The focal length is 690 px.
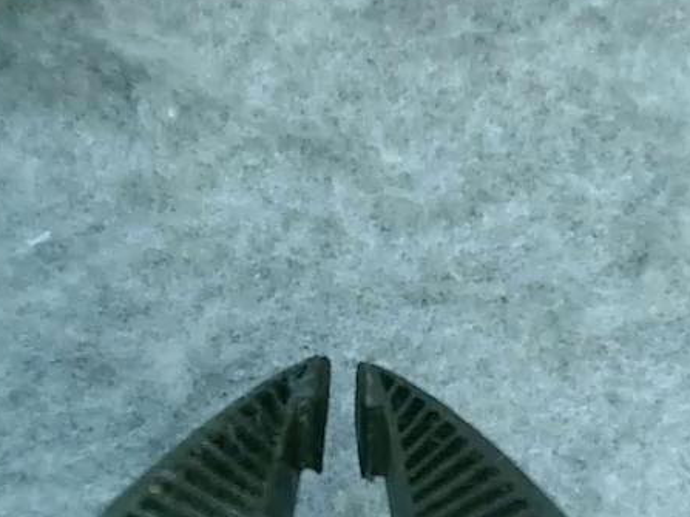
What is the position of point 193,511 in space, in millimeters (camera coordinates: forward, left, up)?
(90, 19, -32)

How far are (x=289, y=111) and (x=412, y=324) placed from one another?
0.050 m

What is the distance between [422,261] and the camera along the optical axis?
0.450ft

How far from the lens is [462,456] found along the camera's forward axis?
99 millimetres

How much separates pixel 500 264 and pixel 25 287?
9.4cm

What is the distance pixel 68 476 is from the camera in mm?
137

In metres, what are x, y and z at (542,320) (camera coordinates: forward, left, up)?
(0.134, -0.039, -0.012)

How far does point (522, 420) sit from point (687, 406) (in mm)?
31

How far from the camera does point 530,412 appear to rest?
0.132 meters

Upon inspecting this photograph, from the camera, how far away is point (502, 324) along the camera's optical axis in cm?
13.5

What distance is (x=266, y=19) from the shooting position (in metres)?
0.145

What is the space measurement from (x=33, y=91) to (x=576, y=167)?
0.112 meters

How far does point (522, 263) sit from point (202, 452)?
70 mm

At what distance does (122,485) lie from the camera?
0.448 ft

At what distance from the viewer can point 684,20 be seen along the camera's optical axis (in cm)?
13.8

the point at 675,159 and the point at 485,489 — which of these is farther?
the point at 675,159

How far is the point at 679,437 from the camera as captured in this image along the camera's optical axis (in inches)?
5.08

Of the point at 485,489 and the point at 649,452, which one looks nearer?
the point at 485,489

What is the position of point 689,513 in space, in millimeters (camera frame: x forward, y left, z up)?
(127, -64, -48)
